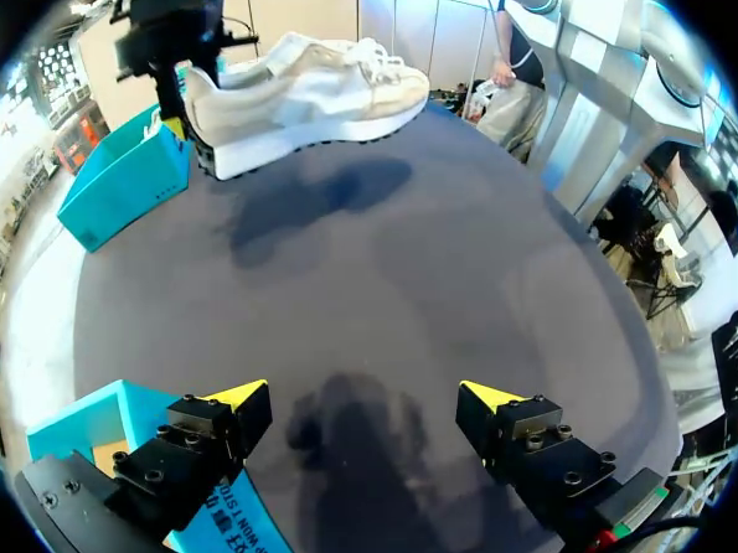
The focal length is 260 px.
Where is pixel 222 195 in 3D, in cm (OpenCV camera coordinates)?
(-25.0, -14.2, 38.6)

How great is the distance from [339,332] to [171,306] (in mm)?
236

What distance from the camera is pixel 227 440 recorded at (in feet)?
0.215

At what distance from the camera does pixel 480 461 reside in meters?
0.202

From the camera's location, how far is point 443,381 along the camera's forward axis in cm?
24.8

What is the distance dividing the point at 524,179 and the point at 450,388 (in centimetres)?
42.3

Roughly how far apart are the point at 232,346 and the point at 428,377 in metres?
0.217

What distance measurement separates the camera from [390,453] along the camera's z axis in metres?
0.211

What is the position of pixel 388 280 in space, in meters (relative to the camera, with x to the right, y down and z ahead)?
(0.023, 0.005, 0.306)

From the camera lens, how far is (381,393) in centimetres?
24.2

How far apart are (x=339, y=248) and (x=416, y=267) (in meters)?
0.099

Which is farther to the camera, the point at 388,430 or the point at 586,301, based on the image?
the point at 586,301

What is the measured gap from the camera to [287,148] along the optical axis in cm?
22.8

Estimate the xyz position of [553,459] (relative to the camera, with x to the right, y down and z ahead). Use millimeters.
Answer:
(50, 48, 44)

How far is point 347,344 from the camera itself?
267mm

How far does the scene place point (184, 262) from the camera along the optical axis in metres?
0.317

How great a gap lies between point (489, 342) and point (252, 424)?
0.260 metres

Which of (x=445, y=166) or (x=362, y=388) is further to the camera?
(x=445, y=166)

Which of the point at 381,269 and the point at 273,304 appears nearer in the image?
the point at 273,304

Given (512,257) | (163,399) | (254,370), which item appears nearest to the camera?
(163,399)

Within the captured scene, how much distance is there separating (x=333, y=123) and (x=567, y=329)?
14.95 inches

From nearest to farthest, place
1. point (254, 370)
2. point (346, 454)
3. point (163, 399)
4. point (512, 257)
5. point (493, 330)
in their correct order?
point (163, 399) → point (346, 454) → point (254, 370) → point (493, 330) → point (512, 257)

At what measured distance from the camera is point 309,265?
0.315m
